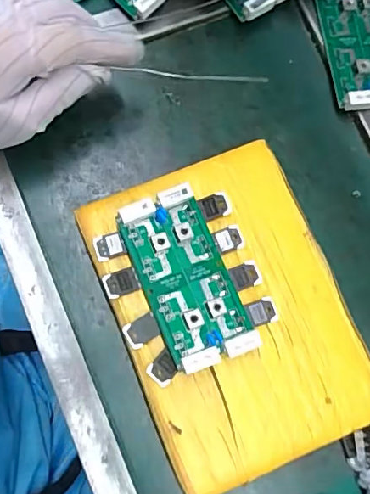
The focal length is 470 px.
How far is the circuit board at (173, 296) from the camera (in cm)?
29.5
